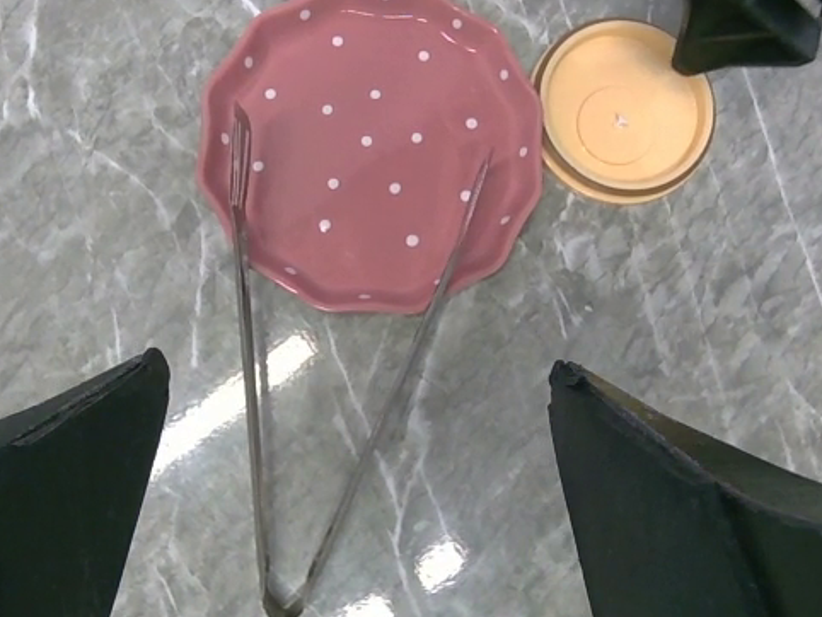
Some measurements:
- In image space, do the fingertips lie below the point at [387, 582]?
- No.
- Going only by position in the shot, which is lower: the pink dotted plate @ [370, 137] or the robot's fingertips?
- The robot's fingertips.
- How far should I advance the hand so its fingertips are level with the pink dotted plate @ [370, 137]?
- 23.7 cm forward.
